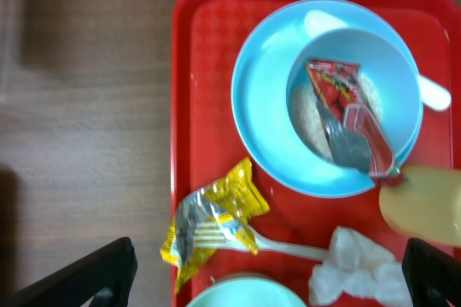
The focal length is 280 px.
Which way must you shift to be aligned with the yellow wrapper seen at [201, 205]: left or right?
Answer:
Left.
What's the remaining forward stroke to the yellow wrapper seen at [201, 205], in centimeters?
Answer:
11.6 centimetres.
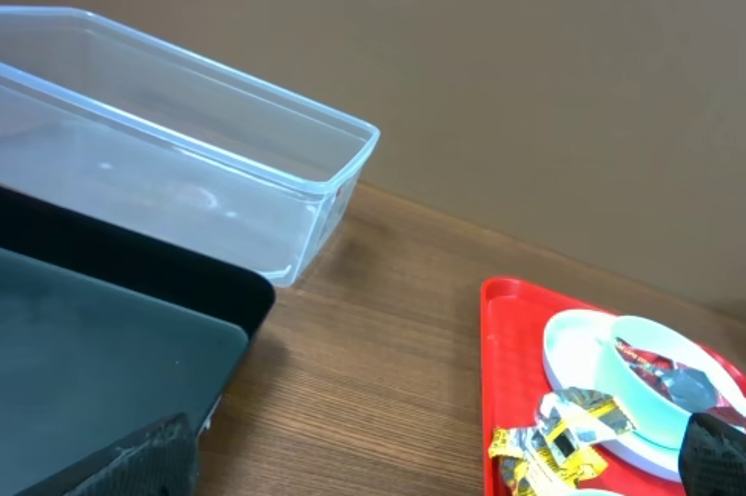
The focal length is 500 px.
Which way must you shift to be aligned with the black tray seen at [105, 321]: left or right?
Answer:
Left.
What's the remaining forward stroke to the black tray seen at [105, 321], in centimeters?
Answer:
18.1 centimetres.
